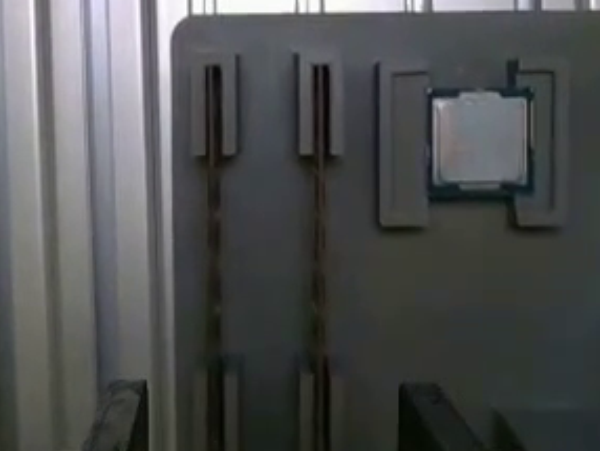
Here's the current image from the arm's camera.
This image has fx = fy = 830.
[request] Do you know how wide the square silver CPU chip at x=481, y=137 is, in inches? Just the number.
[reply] 1.3
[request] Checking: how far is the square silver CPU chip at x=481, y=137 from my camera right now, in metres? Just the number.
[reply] 0.282
